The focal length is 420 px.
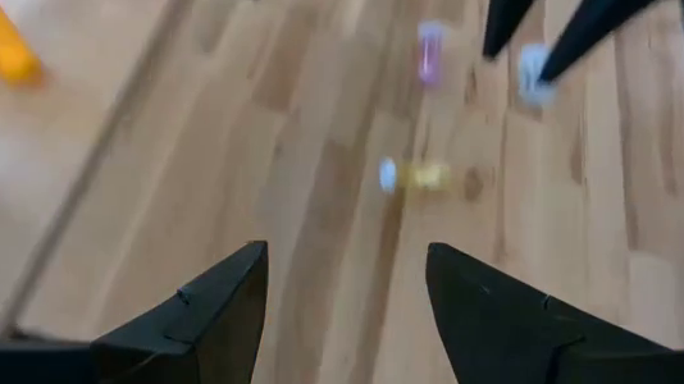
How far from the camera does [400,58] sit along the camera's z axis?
46.4 centimetres

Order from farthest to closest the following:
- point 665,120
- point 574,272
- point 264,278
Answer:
point 665,120 → point 574,272 → point 264,278

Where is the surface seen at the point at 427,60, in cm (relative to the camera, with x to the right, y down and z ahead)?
(9.2, -14.3, 45.5)

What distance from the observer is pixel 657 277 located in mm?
417

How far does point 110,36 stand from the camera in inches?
9.55

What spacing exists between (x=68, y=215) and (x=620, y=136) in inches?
20.74

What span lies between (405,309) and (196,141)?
246mm

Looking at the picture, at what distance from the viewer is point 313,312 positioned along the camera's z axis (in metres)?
0.357

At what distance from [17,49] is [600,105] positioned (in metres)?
0.541

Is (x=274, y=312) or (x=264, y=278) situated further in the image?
(x=274, y=312)

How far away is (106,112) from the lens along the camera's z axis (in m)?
0.223

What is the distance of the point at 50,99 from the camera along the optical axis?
22.1cm

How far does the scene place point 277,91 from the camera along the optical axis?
423 mm

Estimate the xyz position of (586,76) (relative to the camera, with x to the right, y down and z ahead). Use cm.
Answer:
(28.5, -13.6, 49.8)

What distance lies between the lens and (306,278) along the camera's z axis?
1.200 ft

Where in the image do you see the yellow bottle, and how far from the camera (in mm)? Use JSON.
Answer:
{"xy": [419, 177], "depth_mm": 412}

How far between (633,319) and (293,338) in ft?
1.033

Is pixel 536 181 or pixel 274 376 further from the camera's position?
pixel 536 181
